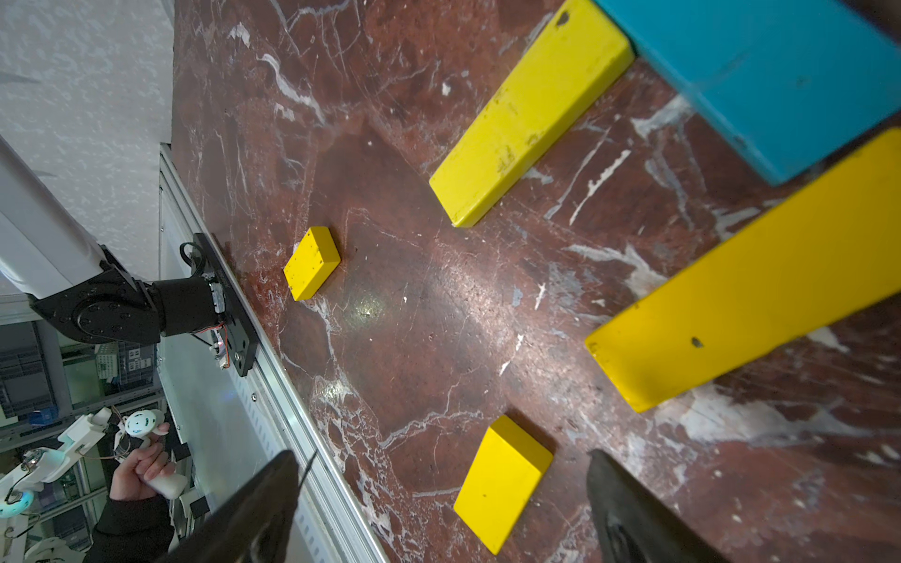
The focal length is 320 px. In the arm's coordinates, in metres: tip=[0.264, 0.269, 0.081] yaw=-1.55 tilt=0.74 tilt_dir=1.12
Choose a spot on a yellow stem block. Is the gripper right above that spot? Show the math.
Yellow stem block: at (314, 261)
Where the gripper would land: (540, 377)
Gap right in the image ≈ -0.170 m
Gap up in the image ≈ 0.044 m
Image right, in the arm's axes = (cos(yaw), sin(yaw)) = (cos(-1.55), sin(-1.55)) = (0.021, -1.000)
Image up, in the arm's axes = (-sin(yaw), cos(yaw)) = (1.000, 0.021)
Move = gap right × image right + gap up × image up = -0.170 × (0.021, -1.000) + 0.044 × (1.000, 0.021) = (0.040, 0.171) m
New position = tip + move = (0.264, 0.269) + (0.040, 0.171) = (0.304, 0.440) m
Distance to move = √(0.040² + 0.171²) = 0.176 m
Lined up (within 0.02 m)? 0.176 ≥ 0.02, so no
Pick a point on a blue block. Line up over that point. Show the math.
Blue block: at (786, 71)
Where the gripper would land: (540, 377)
Gap right in the image ≈ 0.067 m
Gap up in the image ≈ 0.105 m
Image right, in the arm's axes = (cos(yaw), sin(yaw)) = (cos(-1.55), sin(-1.55)) = (0.021, -1.000)
Image up, in the arm's axes = (-sin(yaw), cos(yaw)) = (1.000, 0.021)
Move = gap right × image right + gap up × image up = 0.067 × (0.021, -1.000) + 0.105 × (1.000, 0.021) = (0.106, -0.065) m
New position = tip + move = (0.264, 0.269) + (0.106, -0.065) = (0.370, 0.204) m
Distance to move = √(0.106² + (-0.065)²) = 0.124 m
Lined up already (within 0.02 m)? 0.124 ≥ 0.02, so no
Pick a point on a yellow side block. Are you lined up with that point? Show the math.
Yellow side block: at (580, 55)
Where the gripper would land: (540, 377)
Gap right in the image ≈ 0.014 m
Gap up in the image ≈ 0.123 m
Image right, in the arm's axes = (cos(yaw), sin(yaw)) = (cos(-1.55), sin(-1.55)) = (0.021, -1.000)
Image up, in the arm's axes = (-sin(yaw), cos(yaw)) = (1.000, 0.021)
Move = gap right × image right + gap up × image up = 0.014 × (0.021, -1.000) + 0.123 × (1.000, 0.021) = (0.123, -0.011) m
New position = tip + move = (0.264, 0.269) + (0.123, -0.011) = (0.387, 0.258) m
Distance to move = √(0.123² + (-0.011)²) = 0.123 m
Lined up (within 0.02 m)? 0.123 ≥ 0.02, so no
